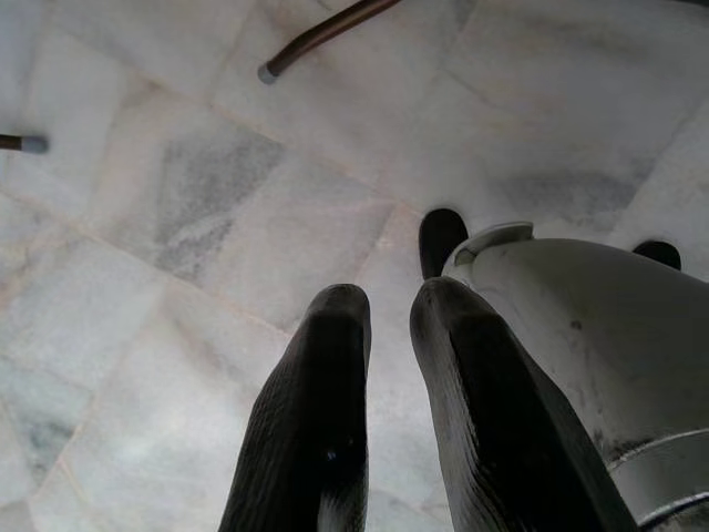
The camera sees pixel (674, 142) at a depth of 60.2cm.
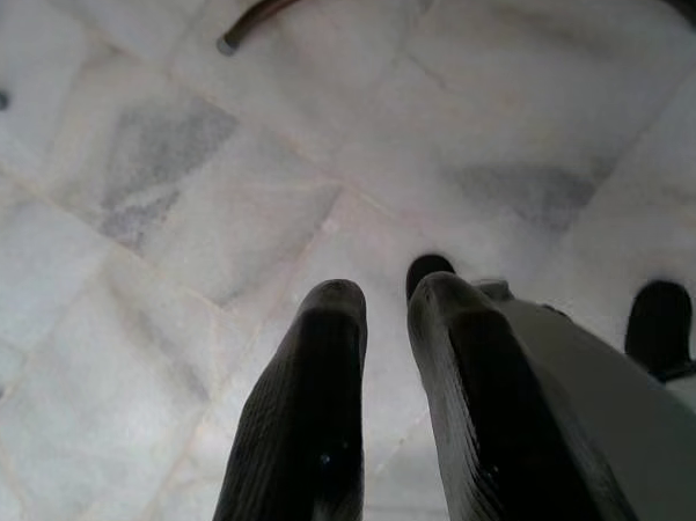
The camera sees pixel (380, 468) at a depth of 64.7cm.
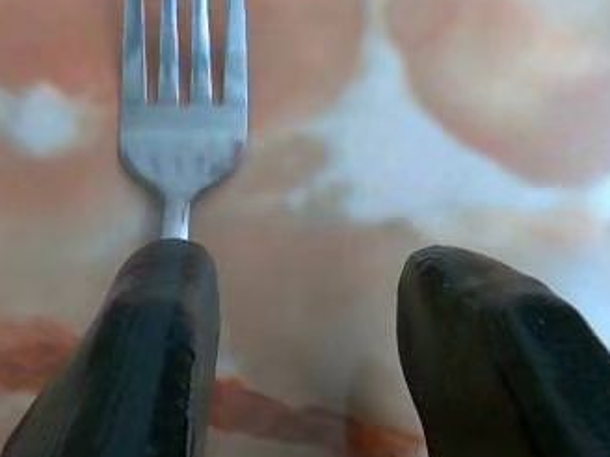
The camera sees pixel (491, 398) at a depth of 7.4cm.
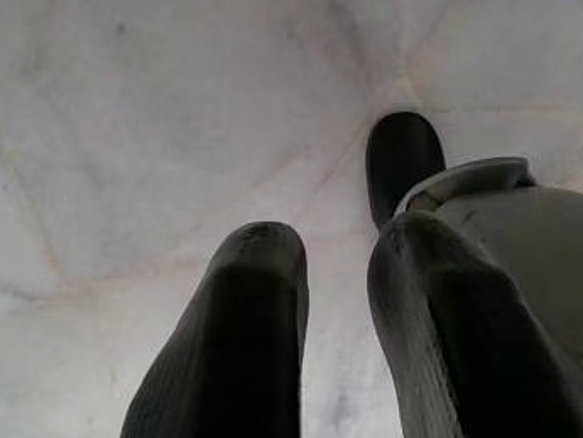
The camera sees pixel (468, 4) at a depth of 61.7cm.
